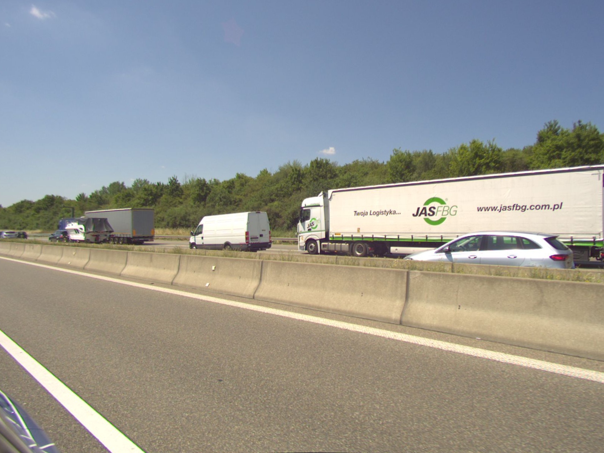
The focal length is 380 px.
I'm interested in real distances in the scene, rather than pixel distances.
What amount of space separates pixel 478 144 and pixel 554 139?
24.2 ft

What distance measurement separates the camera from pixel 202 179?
75340 mm

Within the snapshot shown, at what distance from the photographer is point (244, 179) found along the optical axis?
71711 millimetres

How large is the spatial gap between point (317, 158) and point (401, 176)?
49.2ft

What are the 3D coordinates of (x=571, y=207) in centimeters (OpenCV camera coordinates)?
(1056, -73, 1438)

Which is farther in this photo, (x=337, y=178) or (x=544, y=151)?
(x=337, y=178)

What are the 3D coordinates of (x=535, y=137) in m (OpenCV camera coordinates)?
(23.64, -8.77, 37.25)

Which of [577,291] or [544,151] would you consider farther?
[544,151]

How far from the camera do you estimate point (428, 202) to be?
18.5 m

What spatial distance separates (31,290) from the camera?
33.0 feet

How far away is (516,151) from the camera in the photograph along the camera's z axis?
40114 mm

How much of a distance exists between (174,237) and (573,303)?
5762 centimetres

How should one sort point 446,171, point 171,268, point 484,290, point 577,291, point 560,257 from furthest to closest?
point 446,171, point 171,268, point 560,257, point 484,290, point 577,291

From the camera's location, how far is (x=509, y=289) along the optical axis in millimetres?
4871

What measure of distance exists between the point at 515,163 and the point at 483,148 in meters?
3.64

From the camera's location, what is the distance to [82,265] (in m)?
15.5

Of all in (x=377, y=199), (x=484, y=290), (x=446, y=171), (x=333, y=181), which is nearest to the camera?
(x=484, y=290)

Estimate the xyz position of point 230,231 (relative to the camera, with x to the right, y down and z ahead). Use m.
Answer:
(-4.39, 0.32, 23.44)

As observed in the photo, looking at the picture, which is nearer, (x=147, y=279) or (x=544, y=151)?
(x=147, y=279)

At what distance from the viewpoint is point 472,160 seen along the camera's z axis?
134 feet

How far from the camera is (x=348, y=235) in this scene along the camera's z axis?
71.7 ft

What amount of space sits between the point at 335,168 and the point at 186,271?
55387mm

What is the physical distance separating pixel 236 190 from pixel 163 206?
23084 mm
